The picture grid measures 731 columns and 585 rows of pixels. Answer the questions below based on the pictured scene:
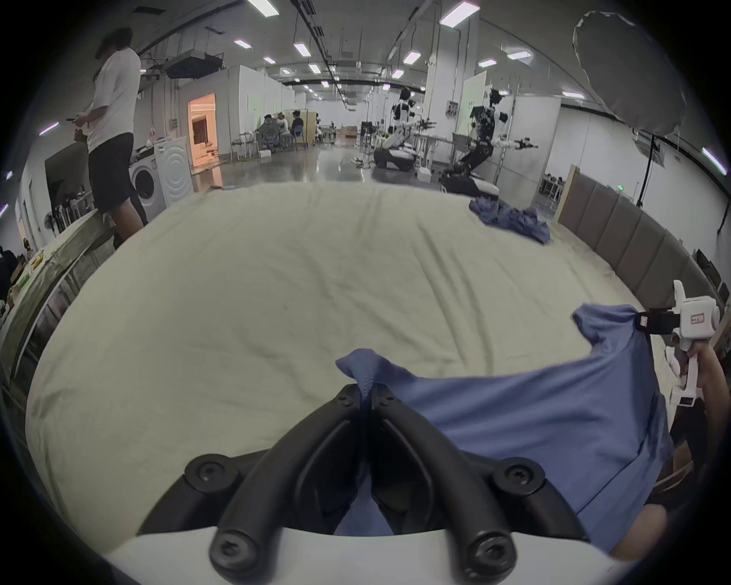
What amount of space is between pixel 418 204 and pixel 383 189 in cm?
17.3

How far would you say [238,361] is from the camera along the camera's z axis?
0.202 meters

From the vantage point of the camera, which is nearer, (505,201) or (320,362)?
(320,362)

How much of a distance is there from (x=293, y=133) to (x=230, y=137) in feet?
6.241

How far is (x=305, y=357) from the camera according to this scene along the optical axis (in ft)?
0.712

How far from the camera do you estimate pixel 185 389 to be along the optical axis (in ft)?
0.537

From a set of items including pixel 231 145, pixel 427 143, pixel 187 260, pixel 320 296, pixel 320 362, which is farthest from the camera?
pixel 231 145

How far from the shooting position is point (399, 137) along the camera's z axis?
3201 millimetres

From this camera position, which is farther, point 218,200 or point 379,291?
point 218,200

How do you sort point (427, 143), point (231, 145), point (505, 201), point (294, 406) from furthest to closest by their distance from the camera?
point (231, 145)
point (427, 143)
point (505, 201)
point (294, 406)

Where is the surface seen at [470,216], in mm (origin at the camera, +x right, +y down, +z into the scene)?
(339, -250, 623)

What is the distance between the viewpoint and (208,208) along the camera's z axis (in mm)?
545

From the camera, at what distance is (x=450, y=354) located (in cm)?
23.4

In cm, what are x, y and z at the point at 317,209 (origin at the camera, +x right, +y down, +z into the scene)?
(-12.6, -22.0, 53.1)

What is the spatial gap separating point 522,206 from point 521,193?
193 millimetres

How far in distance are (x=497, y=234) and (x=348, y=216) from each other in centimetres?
42.9

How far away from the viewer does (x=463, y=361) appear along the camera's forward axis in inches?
8.93

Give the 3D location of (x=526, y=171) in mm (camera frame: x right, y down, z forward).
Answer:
(2157, -1640, 2059)

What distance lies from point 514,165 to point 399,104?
2.100 metres

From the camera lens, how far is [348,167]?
348.3 centimetres

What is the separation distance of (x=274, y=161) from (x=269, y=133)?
5.264ft

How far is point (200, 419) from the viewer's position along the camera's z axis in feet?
0.479

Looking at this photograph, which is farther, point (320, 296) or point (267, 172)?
point (267, 172)
